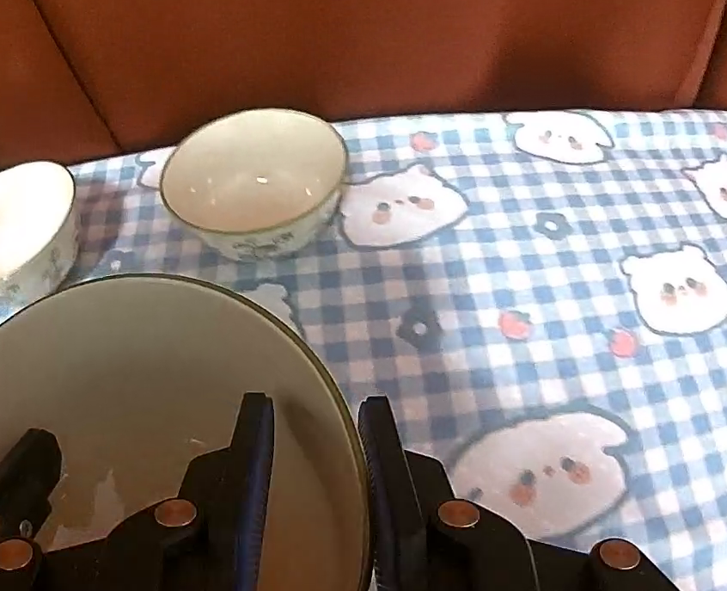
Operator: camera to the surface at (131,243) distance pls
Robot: 0.387 meters
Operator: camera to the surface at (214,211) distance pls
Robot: 0.360 meters
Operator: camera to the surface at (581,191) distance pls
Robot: 0.413 meters
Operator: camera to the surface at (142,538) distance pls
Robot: 0.067 meters
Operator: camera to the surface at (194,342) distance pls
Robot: 0.130 meters
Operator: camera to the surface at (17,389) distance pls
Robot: 0.126 meters
